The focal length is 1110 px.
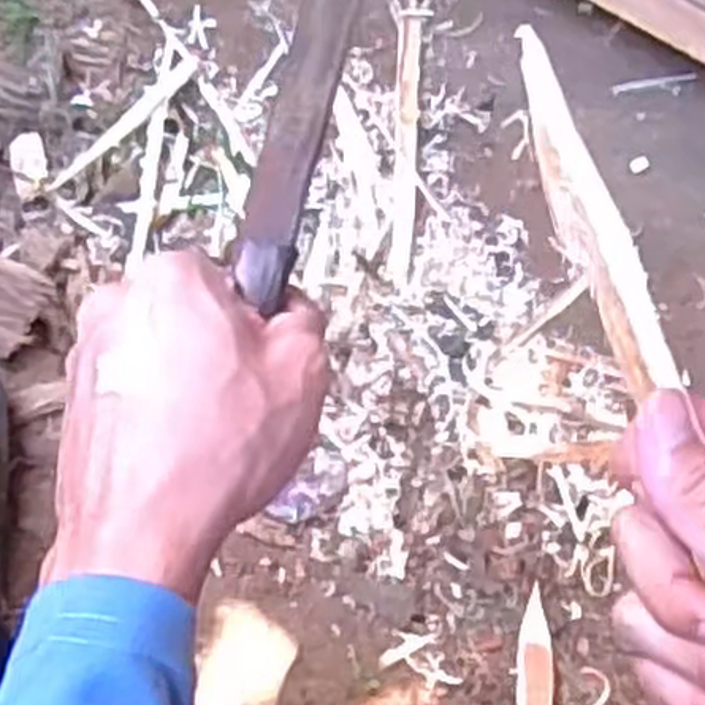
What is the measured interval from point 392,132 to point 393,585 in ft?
1.142

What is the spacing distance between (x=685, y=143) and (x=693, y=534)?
55.6cm

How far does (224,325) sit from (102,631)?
0.330ft

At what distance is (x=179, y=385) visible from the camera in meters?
0.346

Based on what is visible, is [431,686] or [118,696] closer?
[118,696]

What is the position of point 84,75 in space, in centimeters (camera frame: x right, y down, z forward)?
(-22.7, -23.6, 95.8)

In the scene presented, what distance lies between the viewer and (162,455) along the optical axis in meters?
0.335

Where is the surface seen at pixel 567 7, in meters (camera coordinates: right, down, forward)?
(0.161, -0.257, 0.816)

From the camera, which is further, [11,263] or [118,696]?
[11,263]

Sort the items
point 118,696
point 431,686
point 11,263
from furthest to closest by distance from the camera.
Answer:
point 11,263 > point 431,686 > point 118,696

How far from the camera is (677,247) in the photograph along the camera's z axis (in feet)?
2.631

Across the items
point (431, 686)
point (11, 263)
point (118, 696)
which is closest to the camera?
point (118, 696)

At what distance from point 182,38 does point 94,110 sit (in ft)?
0.313

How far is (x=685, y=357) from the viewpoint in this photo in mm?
805

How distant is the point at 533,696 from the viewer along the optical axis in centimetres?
76.8

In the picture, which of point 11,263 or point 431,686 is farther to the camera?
point 11,263

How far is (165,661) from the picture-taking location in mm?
317

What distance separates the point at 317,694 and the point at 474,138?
422 millimetres

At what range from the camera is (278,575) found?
31.24 inches

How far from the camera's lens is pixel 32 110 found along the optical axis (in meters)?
0.937

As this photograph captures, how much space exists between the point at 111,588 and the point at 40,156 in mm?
688

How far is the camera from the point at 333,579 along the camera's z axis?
80.2 cm

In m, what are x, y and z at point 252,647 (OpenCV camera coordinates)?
(-0.065, 0.195, 0.747)
